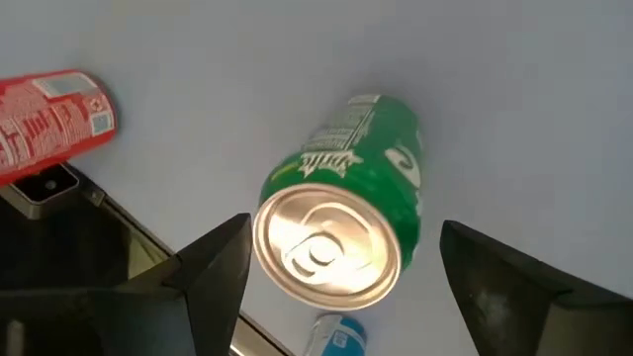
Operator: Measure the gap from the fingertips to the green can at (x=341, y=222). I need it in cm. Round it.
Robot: approximately 2 centimetres
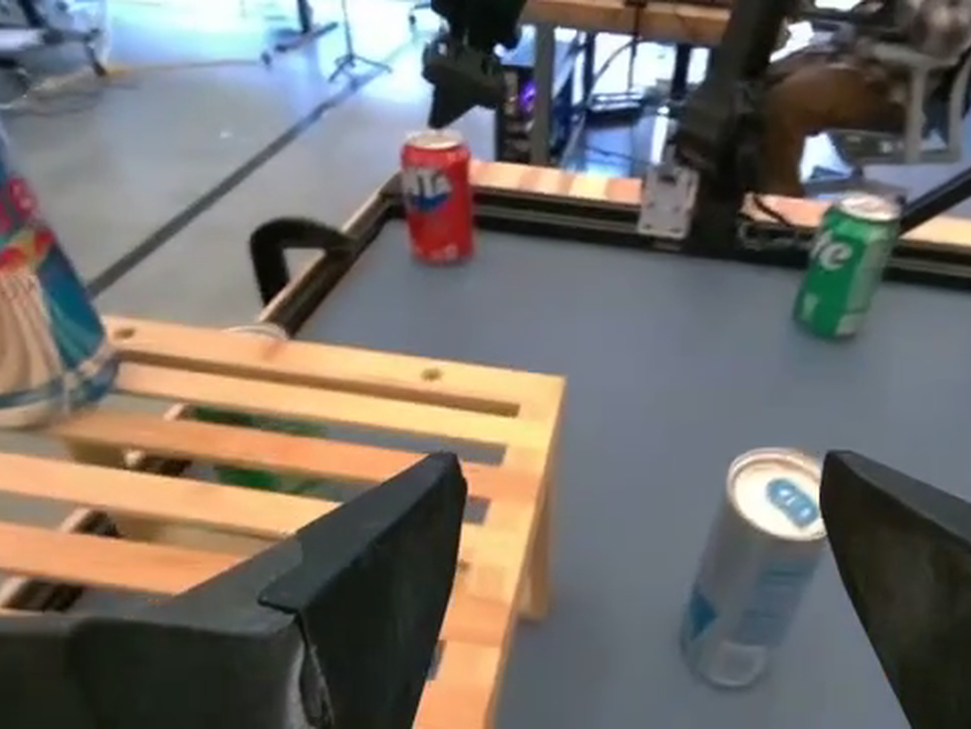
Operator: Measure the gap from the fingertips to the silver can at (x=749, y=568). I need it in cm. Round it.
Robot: approximately 20 centimetres
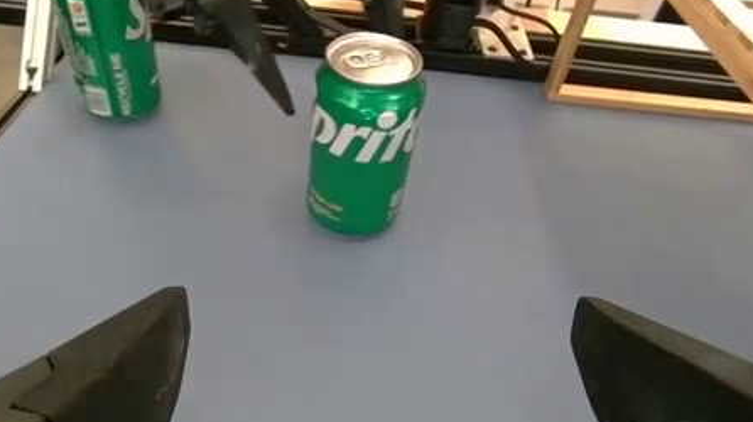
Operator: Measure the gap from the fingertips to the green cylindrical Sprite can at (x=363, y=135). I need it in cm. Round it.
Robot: approximately 22 centimetres
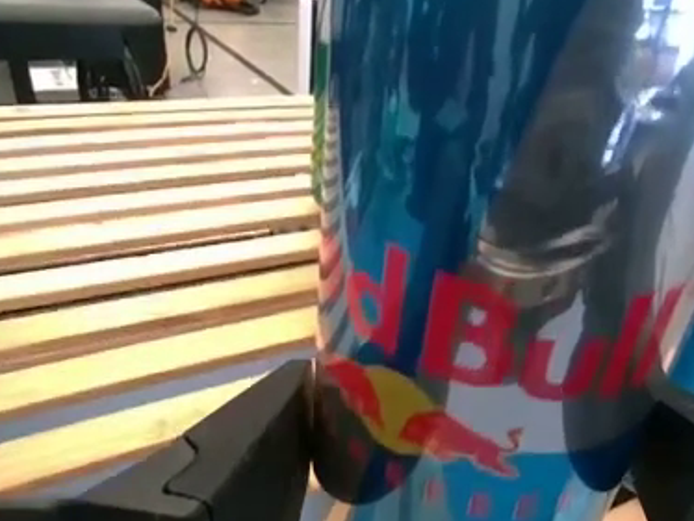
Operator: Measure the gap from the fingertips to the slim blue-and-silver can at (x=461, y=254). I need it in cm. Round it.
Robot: approximately 5 centimetres
